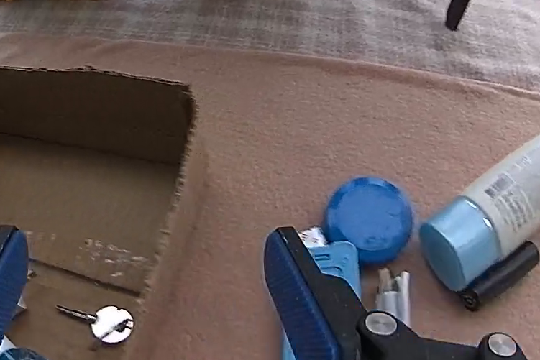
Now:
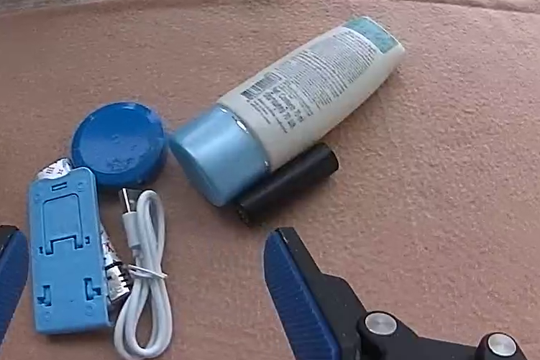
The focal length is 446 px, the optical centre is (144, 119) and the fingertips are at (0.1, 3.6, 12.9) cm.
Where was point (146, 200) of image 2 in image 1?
[406, 282]
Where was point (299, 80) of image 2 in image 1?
[525, 186]
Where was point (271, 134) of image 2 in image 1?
[506, 233]
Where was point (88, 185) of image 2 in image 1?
[352, 260]
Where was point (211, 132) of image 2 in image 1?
[460, 224]
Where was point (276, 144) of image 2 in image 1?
[508, 242]
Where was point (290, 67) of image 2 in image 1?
[518, 172]
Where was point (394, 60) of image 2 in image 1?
out of view
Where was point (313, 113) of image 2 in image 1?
[532, 217]
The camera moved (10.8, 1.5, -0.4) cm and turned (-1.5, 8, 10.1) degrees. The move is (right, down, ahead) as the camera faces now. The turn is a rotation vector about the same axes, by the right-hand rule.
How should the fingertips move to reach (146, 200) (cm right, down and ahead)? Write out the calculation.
Match in image 1: (406, 282)
Lens distortion: too large to triangulate
Estimated depth ~ 19.4 cm
Right of the camera = (x - centre x) * depth / focal length = (146 - 144) * 19.4 / 446 = 0.1 cm
Down from the camera = (y - centre y) * depth / focal length = (200 - 119) * 19.4 / 446 = 3.5 cm
From the fingertips = (right, down, depth) - fingertips = (0.1, 3.5, 19.4) - (0.1, 3.6, 12.9) = (0.0, -0.1, 6.5) cm
If I closed now, would that point be between the fingertips? no
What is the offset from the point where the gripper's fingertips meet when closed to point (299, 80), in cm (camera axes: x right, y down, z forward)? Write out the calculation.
Match in image 1: (525, 186)
Lens distortion: too large to triangulate
Estimated depth ~ 20.5 cm
Right of the camera ~ 7.5 cm
Down from the camera ~ -1.8 cm
From the fingertips = (right, down, depth) - fingertips = (7.5, -1.8, 20.5) - (0.1, 3.6, 12.9) = (7.4, -5.4, 7.6) cm
If I closed now, would that point be between the fingertips? no
